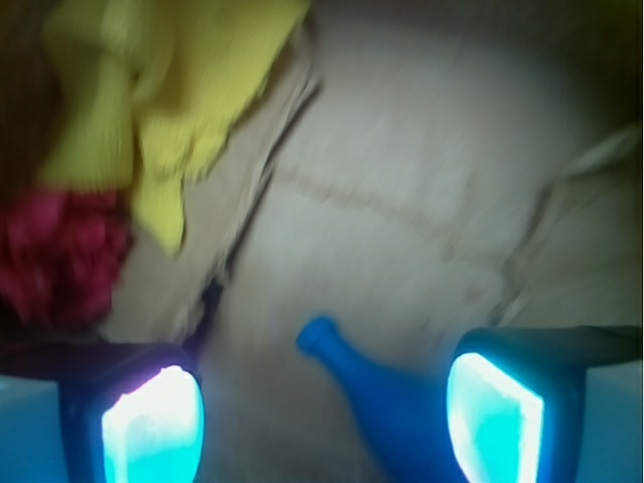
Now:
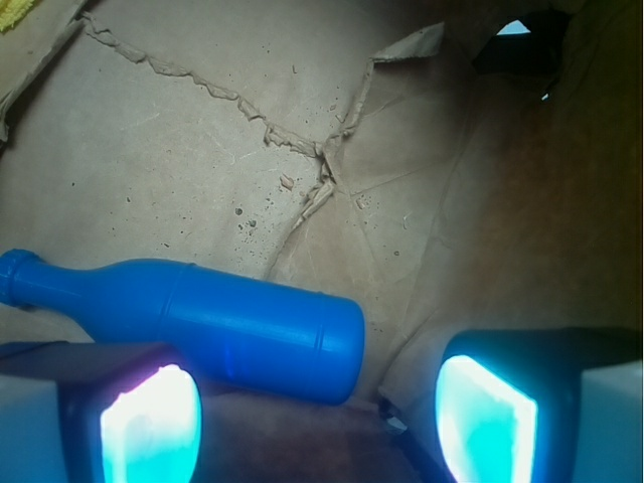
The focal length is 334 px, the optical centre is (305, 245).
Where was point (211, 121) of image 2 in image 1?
[390, 246]
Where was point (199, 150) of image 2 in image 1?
[382, 275]
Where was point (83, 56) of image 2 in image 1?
[276, 203]
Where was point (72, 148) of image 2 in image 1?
[279, 285]
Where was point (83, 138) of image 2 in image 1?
[285, 276]
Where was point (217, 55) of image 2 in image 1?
[390, 181]
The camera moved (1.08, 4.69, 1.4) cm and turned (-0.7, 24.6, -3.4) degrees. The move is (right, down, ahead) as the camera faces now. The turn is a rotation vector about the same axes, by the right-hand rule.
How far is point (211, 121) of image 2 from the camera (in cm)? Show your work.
Same point in image 1: (390, 246)
Lens distortion: small
With the camera's turn undone = (390, 246) rotated by (0.7, -24.6, 3.4) degrees = (244, 243)
Disparity in y = 243 - 121 = 122 px
Pixels from centre = 243 - 245 = -2 px
Depth = (focal length * move down - pixels from centre * move ahead) / disparity = (334 * 4.69 - (-2) * 1.4) / 122 = (1566.46 - (-2.8)) / 122 = 1569.26 / 122 = 12.9 cm
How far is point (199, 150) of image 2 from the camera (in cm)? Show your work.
Same point in image 1: (382, 275)
Lens distortion: small
With the camera's turn undone = (382, 275) rotated by (0.7, -24.6, 3.4) degrees = (235, 271)
Disparity in y = 271 - 150 = 121 px
Pixels from centre = 271 - 245 = 26 px
Depth = (focal length * move down - pixels from centre * move ahead) / disparity = (334 * 4.69 - 26 * 1.4) / 121 = (1566.46 - 36.4) / 121 = 1530.06 / 121 = 12.6 cm
